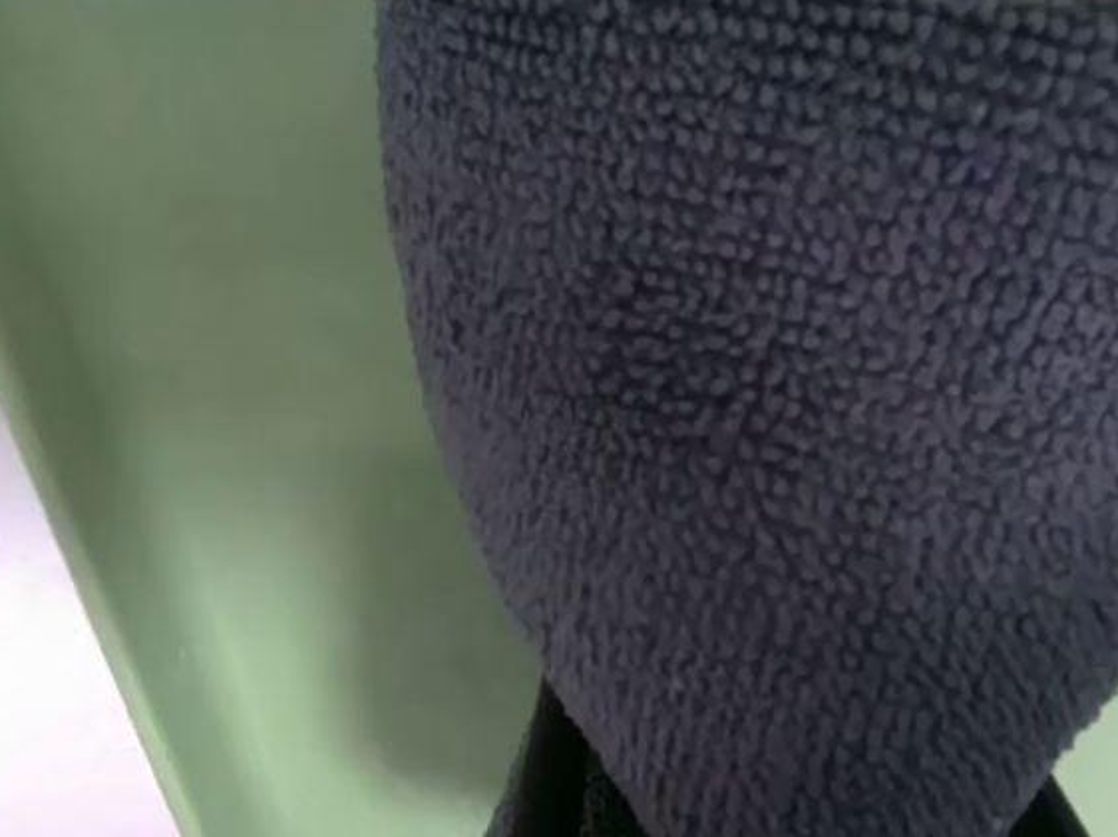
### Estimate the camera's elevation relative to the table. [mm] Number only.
132

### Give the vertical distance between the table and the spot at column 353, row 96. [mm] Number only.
0

